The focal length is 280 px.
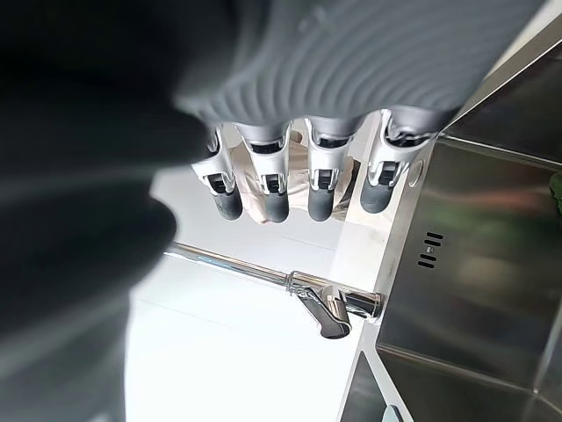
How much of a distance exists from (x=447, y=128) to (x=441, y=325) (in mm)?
260

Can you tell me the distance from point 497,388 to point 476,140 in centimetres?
32.4

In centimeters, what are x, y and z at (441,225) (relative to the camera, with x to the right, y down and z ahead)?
(23.3, 0.1, 37.3)

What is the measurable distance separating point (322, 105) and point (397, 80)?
0.056ft

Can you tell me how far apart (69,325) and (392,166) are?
0.129 m

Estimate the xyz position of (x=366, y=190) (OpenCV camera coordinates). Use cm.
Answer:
(5.6, -2.0, 15.7)

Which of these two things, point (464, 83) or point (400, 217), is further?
point (400, 217)

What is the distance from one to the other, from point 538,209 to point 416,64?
43.7cm

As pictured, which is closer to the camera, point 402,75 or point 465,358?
point 402,75

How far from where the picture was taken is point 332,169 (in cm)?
15.2

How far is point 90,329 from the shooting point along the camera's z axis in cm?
6.6

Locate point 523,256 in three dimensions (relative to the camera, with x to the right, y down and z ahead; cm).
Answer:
(33.4, 4.1, 36.0)

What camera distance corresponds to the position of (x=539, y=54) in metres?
0.196

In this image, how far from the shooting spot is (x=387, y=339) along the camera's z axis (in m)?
0.383

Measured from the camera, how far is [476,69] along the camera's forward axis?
0.061 m

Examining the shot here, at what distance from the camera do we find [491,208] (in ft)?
1.197

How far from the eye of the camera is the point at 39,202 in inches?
1.99

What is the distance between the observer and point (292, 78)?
0.061 metres

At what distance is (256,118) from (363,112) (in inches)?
1.10

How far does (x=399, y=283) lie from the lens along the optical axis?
0.380m

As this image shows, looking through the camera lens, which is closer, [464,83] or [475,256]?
[464,83]
